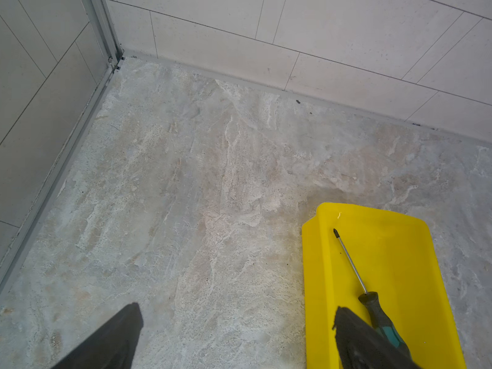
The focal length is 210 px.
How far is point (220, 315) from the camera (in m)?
0.281
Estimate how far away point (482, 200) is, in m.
0.453
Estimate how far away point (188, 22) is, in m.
0.405
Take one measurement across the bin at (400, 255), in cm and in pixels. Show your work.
Physical size ~ 19.6 cm
Opposite edges: (304, 289), (443, 284)
Apparent size = sqrt((443 - 304)**2 + (289 - 284)**2) = 139 px
